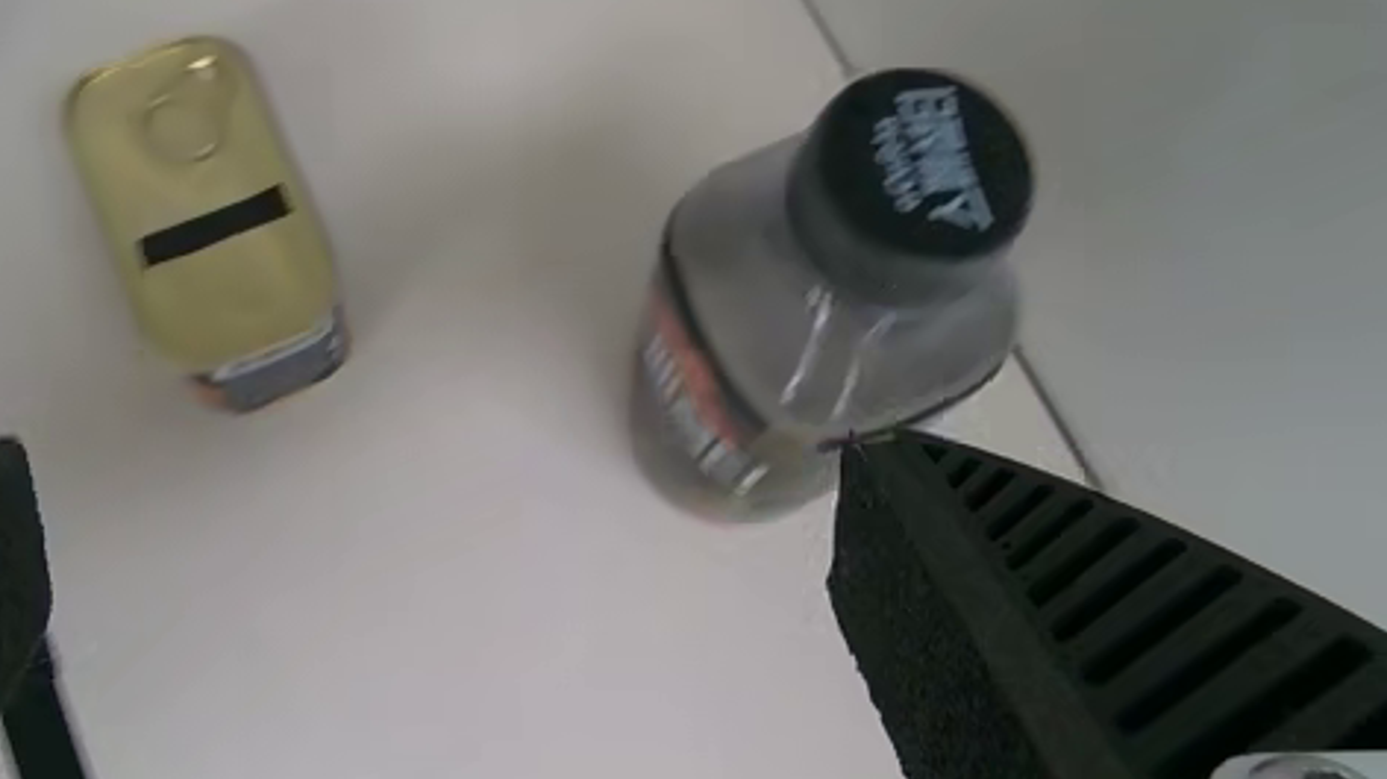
- Teleop here, how wide is the round cap so I can set the jaws?
A. 0.9 inches
B. 1.5 inches
- B.
